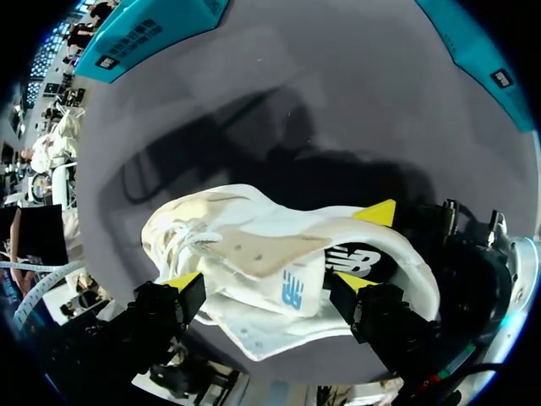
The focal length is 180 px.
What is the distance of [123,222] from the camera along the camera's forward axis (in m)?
0.262

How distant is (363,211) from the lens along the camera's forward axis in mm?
134

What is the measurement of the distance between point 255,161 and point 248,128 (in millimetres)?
40

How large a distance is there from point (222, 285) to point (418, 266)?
0.425ft

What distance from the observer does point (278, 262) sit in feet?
0.270

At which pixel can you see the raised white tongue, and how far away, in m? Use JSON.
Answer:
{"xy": [292, 292], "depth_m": 0.101}

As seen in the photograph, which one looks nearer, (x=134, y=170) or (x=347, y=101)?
(x=347, y=101)

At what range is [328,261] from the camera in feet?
0.476

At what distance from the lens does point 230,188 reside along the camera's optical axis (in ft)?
0.602

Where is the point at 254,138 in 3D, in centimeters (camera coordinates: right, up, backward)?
(-1.7, 7.4, -18.4)

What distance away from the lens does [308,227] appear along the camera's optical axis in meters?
0.103

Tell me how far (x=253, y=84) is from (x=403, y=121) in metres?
0.179

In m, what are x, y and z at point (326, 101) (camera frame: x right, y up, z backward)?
(0.061, 0.112, -0.160)

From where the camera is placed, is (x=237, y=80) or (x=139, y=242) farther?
(x=139, y=242)

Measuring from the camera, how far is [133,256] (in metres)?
0.268

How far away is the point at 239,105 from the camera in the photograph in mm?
182

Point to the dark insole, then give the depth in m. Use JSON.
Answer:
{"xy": [359, 258], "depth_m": 0.136}

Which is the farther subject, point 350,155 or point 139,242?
point 139,242

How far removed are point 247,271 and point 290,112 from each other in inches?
6.40

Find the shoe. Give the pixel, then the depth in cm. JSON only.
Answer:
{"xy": [254, 229], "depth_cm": 10.8}
